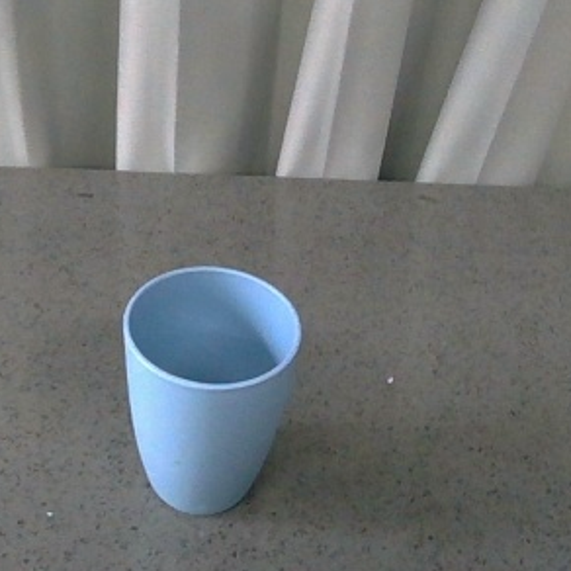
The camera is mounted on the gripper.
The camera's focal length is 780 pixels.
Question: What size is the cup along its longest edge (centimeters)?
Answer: 11.8 cm

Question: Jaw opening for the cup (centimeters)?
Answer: 7.0 cm

